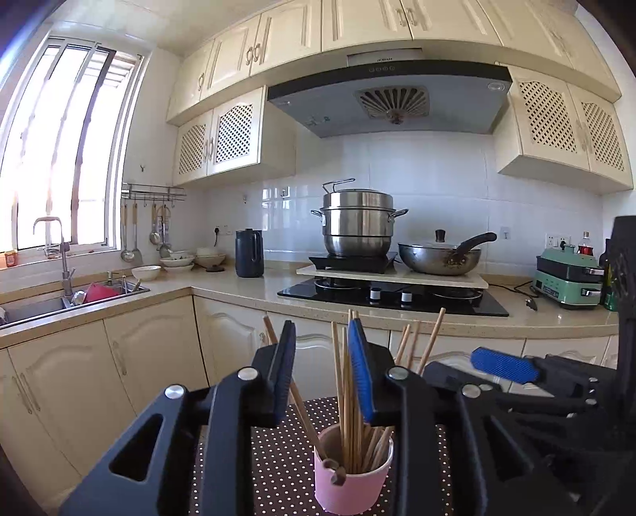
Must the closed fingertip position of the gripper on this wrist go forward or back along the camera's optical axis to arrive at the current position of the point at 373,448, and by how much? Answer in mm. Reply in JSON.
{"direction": "forward", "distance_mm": 78}

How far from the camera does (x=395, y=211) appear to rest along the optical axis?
877 millimetres

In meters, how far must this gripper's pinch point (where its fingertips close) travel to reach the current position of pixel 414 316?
0.567

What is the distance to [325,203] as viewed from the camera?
35.83 inches

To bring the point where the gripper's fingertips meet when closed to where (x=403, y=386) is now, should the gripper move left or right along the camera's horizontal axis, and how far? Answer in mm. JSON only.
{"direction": "right", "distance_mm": 28}

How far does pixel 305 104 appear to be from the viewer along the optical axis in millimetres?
834

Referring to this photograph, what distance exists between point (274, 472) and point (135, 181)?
1.551m

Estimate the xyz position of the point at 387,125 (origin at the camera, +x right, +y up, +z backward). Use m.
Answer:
(0.331, 0.689, -1.027)

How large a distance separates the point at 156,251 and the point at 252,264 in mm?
716

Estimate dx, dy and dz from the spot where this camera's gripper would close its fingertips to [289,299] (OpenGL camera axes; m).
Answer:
(-0.101, -0.077, -0.664)

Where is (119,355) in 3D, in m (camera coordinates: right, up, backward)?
(-0.722, -0.324, -0.613)

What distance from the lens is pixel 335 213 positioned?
0.868m

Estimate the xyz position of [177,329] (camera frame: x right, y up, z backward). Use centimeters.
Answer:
(-60.1, -26.6, -87.6)

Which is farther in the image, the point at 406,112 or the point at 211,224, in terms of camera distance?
the point at 211,224

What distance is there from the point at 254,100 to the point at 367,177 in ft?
2.348

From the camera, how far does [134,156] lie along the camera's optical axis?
41.13 inches

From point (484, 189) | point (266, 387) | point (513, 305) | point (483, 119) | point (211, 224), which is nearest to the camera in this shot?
point (266, 387)

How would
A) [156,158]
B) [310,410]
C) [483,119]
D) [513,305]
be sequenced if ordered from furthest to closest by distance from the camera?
1. [156,158]
2. [483,119]
3. [513,305]
4. [310,410]

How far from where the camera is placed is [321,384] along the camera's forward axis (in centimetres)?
75.7

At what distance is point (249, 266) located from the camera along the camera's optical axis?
1.140m

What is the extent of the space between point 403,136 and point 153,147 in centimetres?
148.1

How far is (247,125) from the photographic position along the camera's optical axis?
1046mm

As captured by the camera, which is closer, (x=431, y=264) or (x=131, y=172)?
(x=431, y=264)

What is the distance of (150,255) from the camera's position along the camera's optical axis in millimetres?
1243

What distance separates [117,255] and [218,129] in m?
0.914

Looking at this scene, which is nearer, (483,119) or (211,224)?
(483,119)

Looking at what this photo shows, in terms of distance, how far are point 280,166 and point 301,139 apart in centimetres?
25.4
